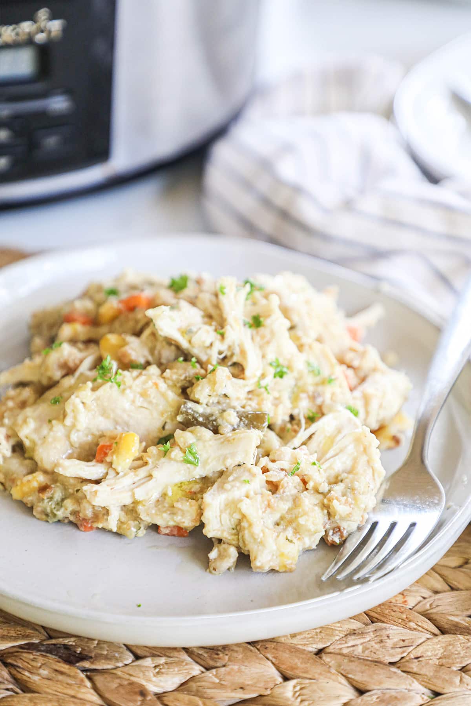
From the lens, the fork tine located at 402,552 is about 253 millimetres away.
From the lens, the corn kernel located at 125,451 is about 261 millimetres away.
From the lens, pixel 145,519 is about 259 millimetres away.
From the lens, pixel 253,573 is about 253 millimetres away.
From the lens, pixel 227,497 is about 254 millimetres away.
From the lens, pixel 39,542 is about 259 millimetres away.
